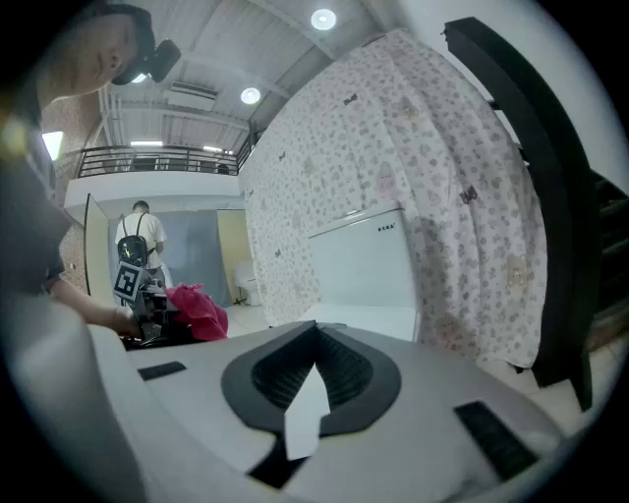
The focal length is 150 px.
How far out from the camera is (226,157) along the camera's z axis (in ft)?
11.393

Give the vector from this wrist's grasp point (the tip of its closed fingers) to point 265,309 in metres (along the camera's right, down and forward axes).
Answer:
(-0.524, 0.590, 1.346)

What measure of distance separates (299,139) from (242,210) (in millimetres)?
2268

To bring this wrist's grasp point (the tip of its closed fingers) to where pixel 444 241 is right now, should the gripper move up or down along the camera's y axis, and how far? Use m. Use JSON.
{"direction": "up", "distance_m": 0.083}

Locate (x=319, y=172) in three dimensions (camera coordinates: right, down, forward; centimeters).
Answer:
(2.1, -43.3, 77.9)

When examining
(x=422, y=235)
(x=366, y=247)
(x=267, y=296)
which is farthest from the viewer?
(x=267, y=296)

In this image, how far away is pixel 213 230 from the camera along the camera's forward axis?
228.9 cm

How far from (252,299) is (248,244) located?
103.5 cm

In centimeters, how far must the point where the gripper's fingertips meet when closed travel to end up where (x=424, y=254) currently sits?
58.2

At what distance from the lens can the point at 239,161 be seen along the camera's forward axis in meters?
3.553

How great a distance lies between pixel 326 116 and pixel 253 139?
3.228m

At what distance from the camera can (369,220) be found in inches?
16.37

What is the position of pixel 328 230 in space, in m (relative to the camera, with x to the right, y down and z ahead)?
(0.044, -0.066, 0.514)

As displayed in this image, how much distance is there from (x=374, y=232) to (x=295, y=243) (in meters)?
0.674

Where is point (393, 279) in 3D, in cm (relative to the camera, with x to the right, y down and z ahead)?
(22.3, 8.7, 39.3)

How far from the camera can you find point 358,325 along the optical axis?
348mm

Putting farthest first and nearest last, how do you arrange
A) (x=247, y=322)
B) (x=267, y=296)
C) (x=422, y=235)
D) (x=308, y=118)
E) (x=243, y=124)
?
(x=243, y=124), (x=247, y=322), (x=267, y=296), (x=308, y=118), (x=422, y=235)

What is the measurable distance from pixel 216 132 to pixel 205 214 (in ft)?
10.724

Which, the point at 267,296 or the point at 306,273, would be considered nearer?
the point at 306,273

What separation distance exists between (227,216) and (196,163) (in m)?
2.137

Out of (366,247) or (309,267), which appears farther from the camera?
(309,267)

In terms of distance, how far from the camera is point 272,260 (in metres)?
1.234

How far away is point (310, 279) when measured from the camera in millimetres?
956

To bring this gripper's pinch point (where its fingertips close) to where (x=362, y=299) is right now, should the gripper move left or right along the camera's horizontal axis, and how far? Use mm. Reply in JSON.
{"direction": "right", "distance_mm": 159}

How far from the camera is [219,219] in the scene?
2.374 m

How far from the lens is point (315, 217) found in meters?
0.845

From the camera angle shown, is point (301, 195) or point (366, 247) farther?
point (301, 195)
